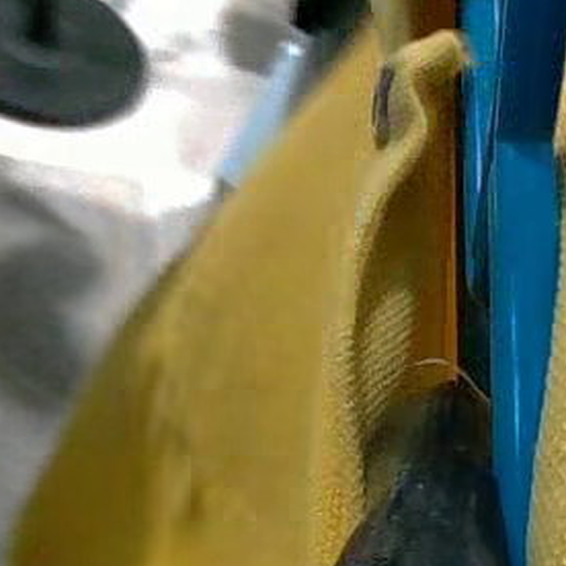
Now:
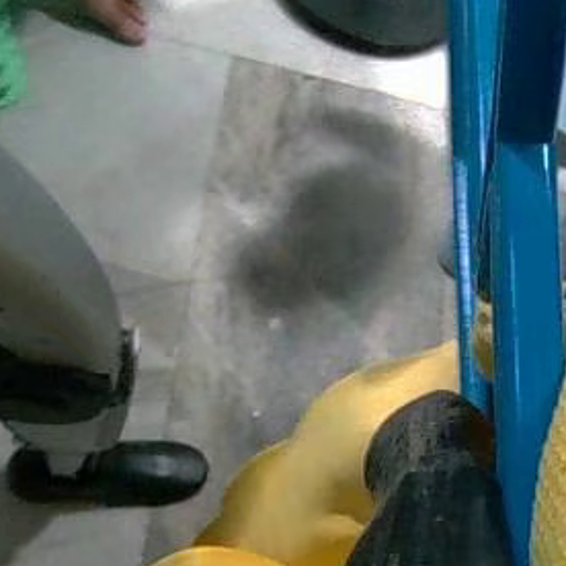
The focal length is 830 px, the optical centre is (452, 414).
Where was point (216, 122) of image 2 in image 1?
out of view
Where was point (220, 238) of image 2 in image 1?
out of view
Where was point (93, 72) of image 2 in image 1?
out of view
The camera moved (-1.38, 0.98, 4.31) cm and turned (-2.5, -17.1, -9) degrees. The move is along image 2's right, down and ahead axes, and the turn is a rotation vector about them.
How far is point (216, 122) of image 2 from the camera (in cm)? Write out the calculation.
Same point in image 1: out of view, so can't triangulate
Depth by eye ≈ 102.2 cm
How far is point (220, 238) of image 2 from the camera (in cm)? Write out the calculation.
Same point in image 1: out of view, so can't triangulate
Depth by eye ≈ 96.4 cm
